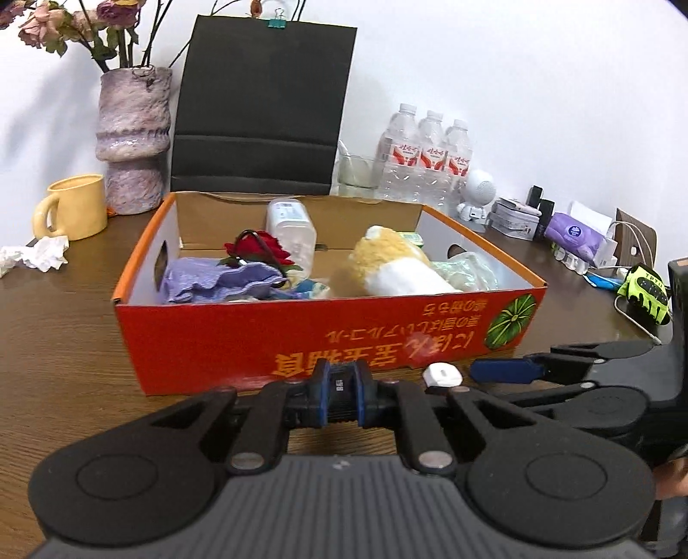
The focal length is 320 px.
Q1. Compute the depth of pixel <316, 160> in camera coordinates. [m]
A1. Pixel <316, 160> is at a depth of 0.462 m.

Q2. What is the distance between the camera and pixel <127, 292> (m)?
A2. The z-distance from the camera to pixel <127, 292> is 0.146 m.

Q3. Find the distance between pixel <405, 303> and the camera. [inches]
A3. In camera coordinates, pixel <405, 303> has a depth of 7.5 in.

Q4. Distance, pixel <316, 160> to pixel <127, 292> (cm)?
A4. Pixel <127, 292> lies at a distance from pixel <316, 160> of about 38.0 cm.

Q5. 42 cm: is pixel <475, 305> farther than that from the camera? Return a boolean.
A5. false

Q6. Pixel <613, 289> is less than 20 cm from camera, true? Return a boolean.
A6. false

